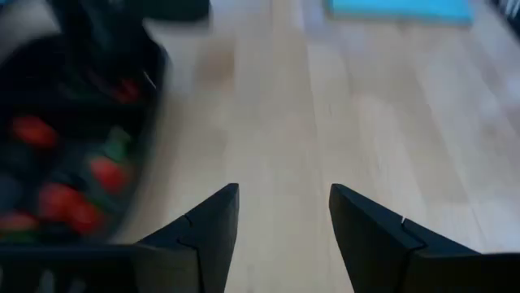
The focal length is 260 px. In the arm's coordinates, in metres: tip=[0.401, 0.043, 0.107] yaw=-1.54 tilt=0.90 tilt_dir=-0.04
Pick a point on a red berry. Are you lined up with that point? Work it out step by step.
Red berry: at (107, 170)
Spot straight below the gripper: (264, 249)
Gap right in the image ≈ -0.123 m
Gap up in the image ≈ 0.051 m
Image right, in the arm's axes = (cos(yaw), sin(yaw)) = (cos(-1.54), sin(-1.54)) = (0.031, -1.000)
Image up, in the arm's axes = (-sin(yaw), cos(yaw)) = (1.000, 0.031)
Move = gap right × image right + gap up × image up = -0.123 × (0.031, -1.000) + 0.051 × (1.000, 0.031) = (0.047, 0.125) m
Goal = tip + move = (0.401, 0.043) + (0.047, 0.125) = (0.448, 0.168) m
Length of the move = √(0.047² + 0.125²) = 0.134 m
Lined up (within 0.02 m)? 0.134 ≥ 0.02, so no
